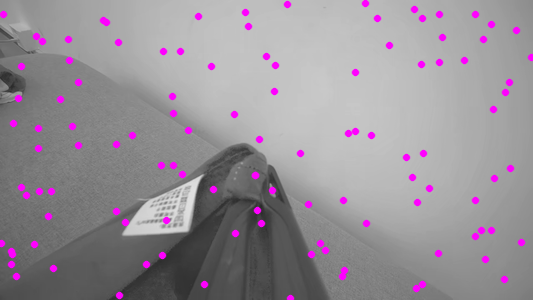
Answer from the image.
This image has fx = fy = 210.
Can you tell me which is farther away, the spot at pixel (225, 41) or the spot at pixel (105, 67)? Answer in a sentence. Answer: The spot at pixel (105, 67) is more distant.
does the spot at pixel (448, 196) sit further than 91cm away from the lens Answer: No.
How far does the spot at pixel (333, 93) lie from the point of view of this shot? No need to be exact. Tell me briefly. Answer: Around 36cm.
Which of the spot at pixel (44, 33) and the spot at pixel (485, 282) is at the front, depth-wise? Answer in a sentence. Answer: I'd say the spot at pixel (485, 282).
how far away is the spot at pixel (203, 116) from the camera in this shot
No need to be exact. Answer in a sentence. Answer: I'd say 51cm.
